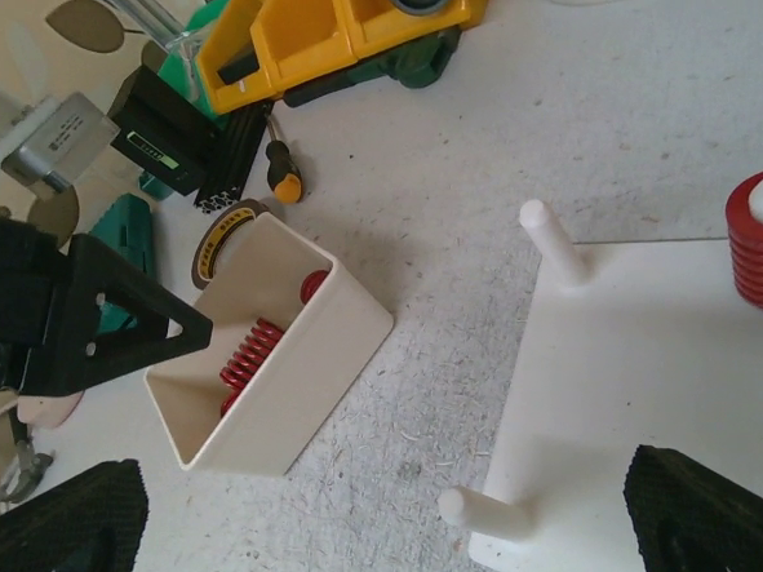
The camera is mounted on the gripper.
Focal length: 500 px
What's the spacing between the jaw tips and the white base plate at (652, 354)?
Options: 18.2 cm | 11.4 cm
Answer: 18.2 cm
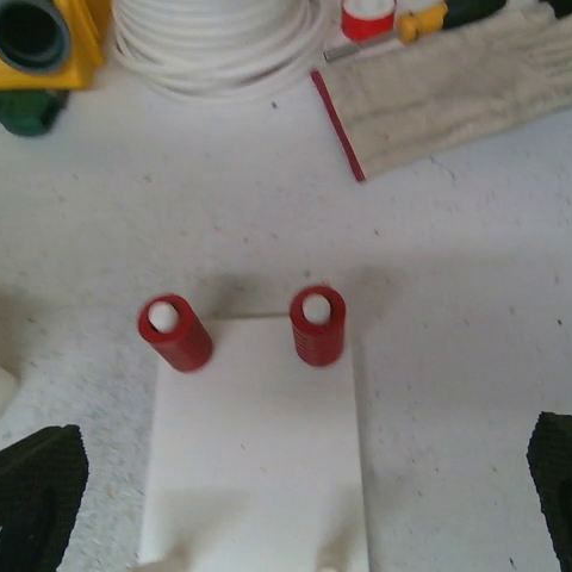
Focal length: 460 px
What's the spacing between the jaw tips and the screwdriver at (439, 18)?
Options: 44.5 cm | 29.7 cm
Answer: 44.5 cm
